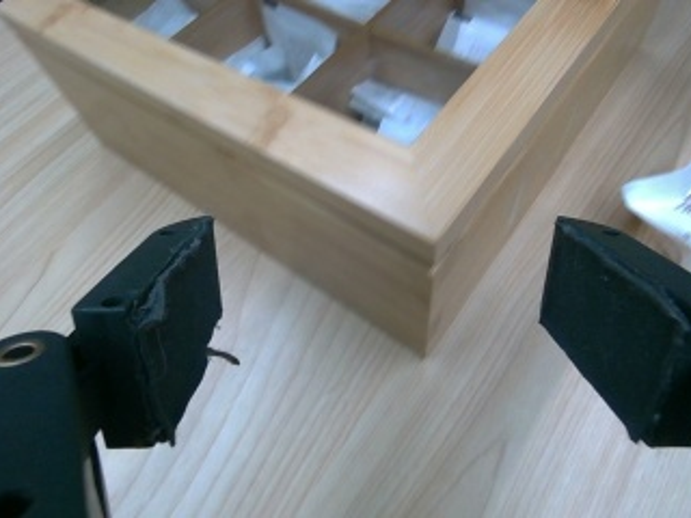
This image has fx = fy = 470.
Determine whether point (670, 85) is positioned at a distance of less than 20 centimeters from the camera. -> No
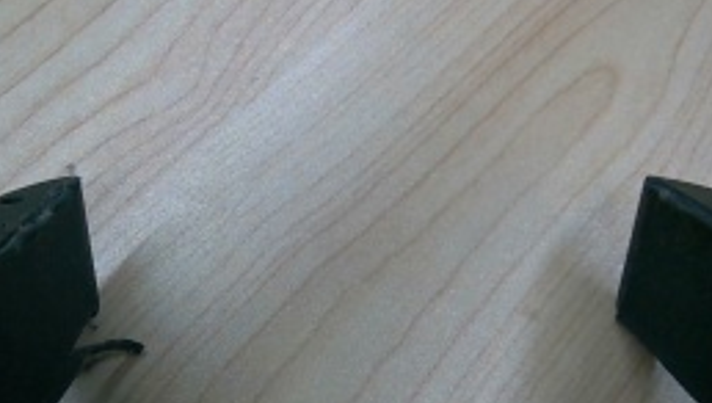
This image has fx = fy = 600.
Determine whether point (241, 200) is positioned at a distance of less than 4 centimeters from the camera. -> No
